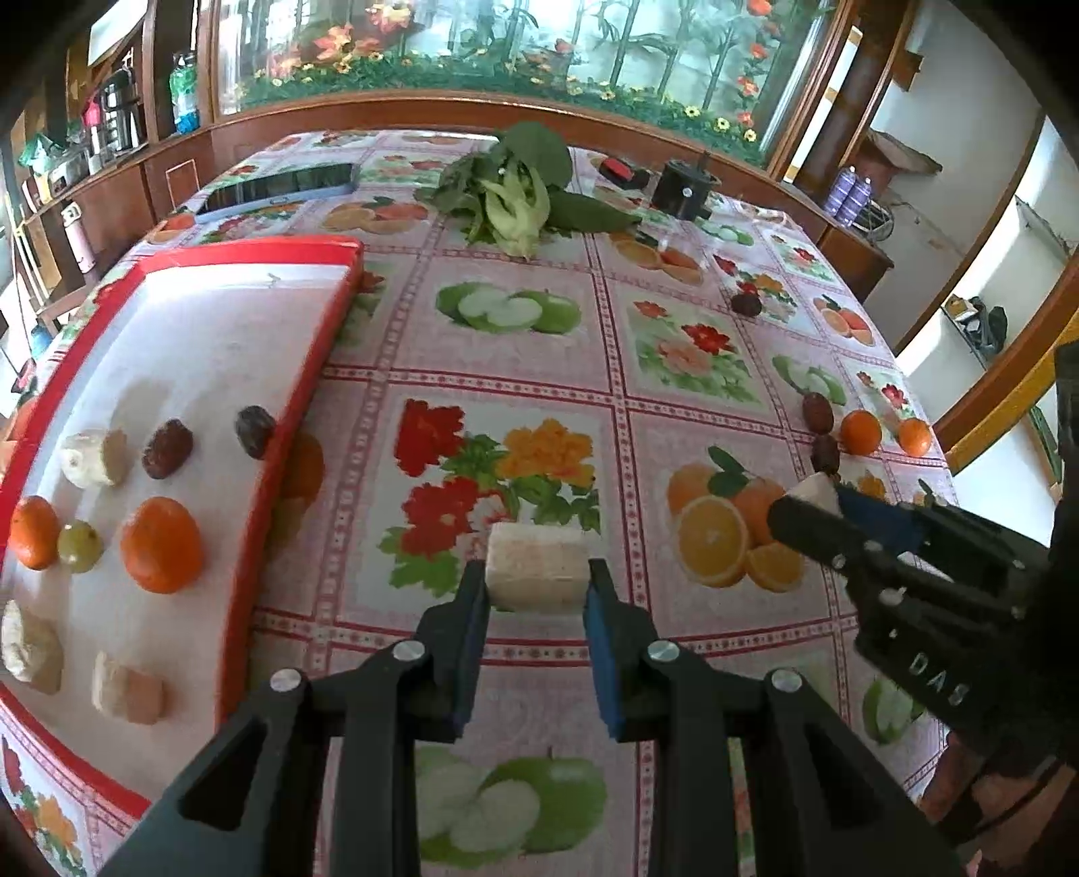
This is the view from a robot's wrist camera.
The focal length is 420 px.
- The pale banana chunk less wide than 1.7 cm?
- nope
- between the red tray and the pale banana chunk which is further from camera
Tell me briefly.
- The red tray, I'd say.
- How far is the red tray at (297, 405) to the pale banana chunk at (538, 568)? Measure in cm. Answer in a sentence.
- The distance is about 11.6 cm.
